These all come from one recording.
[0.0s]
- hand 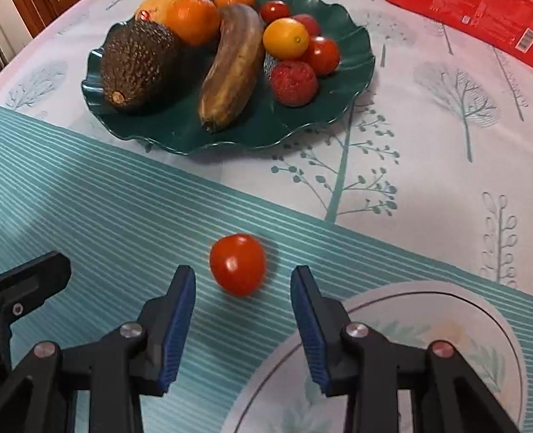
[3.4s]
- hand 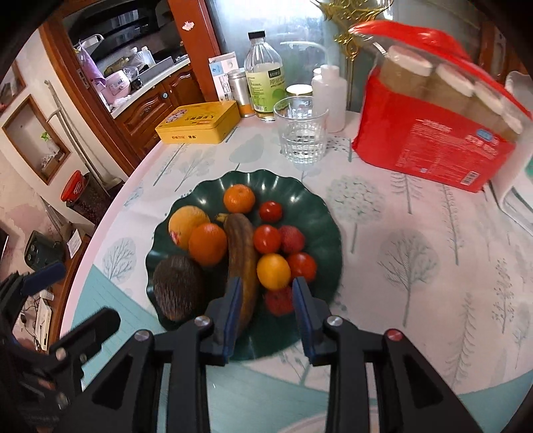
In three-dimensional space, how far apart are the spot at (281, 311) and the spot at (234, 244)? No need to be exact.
84 mm
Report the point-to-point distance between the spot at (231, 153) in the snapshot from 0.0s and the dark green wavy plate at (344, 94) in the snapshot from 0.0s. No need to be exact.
87 mm
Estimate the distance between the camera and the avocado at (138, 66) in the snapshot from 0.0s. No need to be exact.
160 mm
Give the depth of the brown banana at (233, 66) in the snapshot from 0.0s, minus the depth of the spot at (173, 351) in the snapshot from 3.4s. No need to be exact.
108 mm
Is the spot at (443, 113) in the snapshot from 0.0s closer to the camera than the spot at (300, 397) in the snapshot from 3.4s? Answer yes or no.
no
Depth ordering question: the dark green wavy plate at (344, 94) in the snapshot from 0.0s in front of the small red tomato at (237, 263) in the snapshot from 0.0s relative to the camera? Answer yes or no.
no
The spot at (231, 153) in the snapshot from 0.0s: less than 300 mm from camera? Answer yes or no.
yes
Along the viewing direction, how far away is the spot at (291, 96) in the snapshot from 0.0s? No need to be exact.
184 mm
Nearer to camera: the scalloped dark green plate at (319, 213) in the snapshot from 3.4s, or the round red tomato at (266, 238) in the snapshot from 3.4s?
the round red tomato
